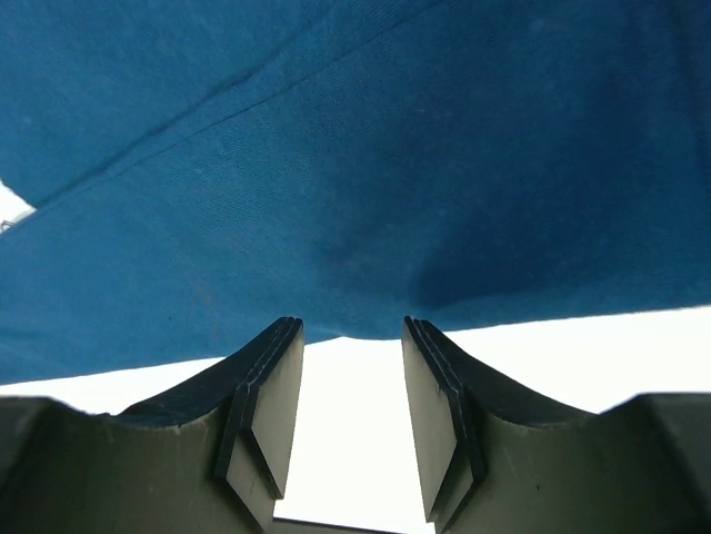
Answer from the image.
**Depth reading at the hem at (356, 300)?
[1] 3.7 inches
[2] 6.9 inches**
2

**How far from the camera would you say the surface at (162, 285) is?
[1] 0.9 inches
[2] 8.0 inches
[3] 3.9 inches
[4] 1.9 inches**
2

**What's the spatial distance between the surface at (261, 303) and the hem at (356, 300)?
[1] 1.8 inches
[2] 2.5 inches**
1

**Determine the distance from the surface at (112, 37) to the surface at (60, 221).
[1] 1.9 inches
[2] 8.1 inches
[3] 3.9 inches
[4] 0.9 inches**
3

